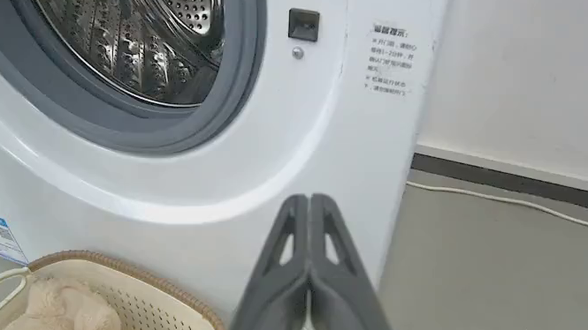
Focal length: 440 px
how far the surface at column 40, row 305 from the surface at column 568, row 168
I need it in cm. 91.3 centimetres
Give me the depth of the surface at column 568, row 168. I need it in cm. 83.6 centimetres
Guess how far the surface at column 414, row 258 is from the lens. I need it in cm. 76.7 centimetres
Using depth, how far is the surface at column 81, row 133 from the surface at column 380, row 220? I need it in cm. 33.2 centimetres
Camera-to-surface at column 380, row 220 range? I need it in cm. 37.0 centimetres
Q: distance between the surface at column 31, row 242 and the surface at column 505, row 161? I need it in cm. 85.6 centimetres
